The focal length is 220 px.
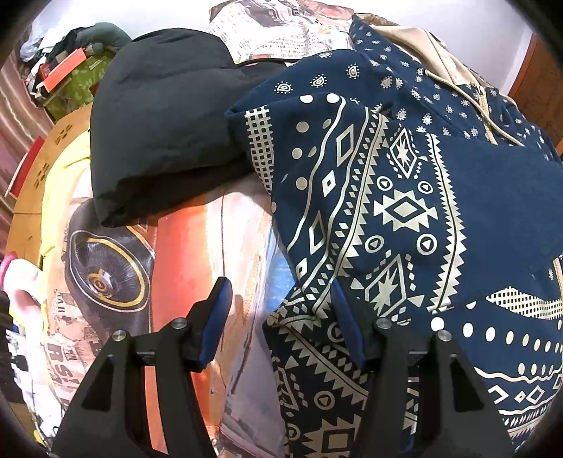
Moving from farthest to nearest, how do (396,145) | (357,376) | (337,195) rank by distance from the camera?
1. (396,145)
2. (337,195)
3. (357,376)

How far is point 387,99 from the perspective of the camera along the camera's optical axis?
129mm

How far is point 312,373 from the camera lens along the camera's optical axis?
0.313 feet

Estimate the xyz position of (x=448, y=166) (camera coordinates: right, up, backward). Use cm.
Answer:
(13.1, 4.8, -12.8)

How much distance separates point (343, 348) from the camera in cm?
9.6

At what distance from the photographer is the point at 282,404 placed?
0.305ft

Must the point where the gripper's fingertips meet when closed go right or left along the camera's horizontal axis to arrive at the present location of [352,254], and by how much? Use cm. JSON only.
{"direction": "right", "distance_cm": 3.7}

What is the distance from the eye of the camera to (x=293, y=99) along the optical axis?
0.117 m

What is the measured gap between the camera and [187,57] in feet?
0.565

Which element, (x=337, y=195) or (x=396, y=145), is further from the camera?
(x=396, y=145)

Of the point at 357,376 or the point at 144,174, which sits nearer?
the point at 357,376

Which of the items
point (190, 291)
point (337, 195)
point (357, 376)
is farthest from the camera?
point (190, 291)

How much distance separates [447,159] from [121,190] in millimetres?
268

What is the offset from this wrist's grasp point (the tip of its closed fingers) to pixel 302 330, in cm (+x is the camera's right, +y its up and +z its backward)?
(1.2, -2.2, 2.1)

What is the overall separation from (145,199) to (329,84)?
170 millimetres

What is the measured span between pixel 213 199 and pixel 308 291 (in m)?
0.115

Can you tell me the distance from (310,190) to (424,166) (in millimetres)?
93

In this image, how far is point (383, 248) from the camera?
0.347ft

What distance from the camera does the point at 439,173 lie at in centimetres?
12.4

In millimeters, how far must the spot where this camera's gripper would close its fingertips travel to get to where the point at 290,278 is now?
13

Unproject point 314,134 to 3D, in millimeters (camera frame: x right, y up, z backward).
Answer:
(20, 57, -123)

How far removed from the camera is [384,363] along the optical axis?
5.4 cm

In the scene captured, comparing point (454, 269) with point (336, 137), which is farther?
point (336, 137)

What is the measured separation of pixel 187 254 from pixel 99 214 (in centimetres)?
10.5

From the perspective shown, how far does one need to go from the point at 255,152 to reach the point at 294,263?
2.87 inches

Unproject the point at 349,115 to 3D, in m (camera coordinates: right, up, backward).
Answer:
(0.043, 0.070, -0.117)

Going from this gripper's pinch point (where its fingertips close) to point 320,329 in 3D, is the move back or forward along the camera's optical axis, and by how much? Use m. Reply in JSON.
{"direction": "back", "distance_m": 0.027}
